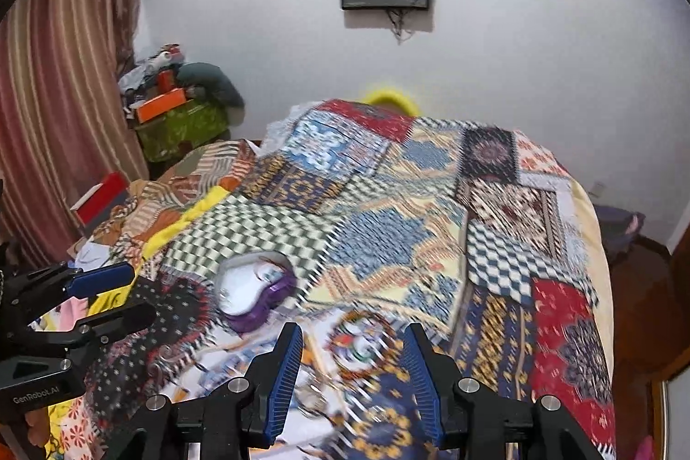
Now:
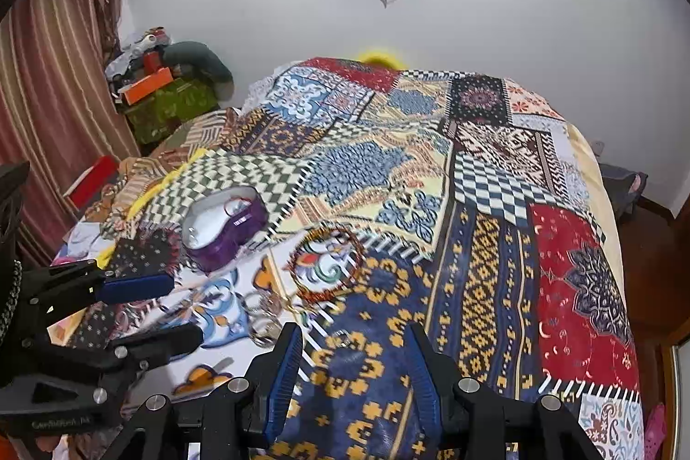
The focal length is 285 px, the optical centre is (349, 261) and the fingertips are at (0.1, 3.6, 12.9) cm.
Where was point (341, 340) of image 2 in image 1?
[378, 415]
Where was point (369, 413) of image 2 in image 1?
out of view
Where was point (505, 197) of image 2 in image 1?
[513, 274]
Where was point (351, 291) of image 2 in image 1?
[383, 371]
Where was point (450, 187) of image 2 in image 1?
[465, 266]
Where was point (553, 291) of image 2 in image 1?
[546, 363]
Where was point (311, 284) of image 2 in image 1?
[348, 363]
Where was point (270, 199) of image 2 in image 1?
[297, 263]
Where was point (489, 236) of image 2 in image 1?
[496, 316]
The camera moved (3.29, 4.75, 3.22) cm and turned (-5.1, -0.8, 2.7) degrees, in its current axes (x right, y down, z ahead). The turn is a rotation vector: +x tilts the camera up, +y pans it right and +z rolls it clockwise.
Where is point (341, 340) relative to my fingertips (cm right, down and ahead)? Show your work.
In image 1: (378, 415)
Lens distortion: too large to triangulate
Depth by eye ≈ 16.4 cm
Right of the camera ≈ -0.4 cm
Down from the camera ≈ 4.7 cm
Offset = (right, down, depth) − fingertips = (-0.4, 4.7, 16.4) − (0.1, 3.6, 12.9) = (-0.5, 1.1, 3.5) cm
Between the fingers? no
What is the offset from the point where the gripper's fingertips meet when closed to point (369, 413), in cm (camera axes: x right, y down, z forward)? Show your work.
In image 1: out of view, so can't triangulate
Depth by eye ≈ 12.8 cm
Right of the camera ≈ 1.0 cm
Down from the camera ≈ 7.6 cm
Offset = (right, down, depth) − fingertips = (1.0, 7.6, 12.8) − (0.1, 3.6, 12.9) = (0.9, 4.0, -0.1) cm
Between the fingers? no
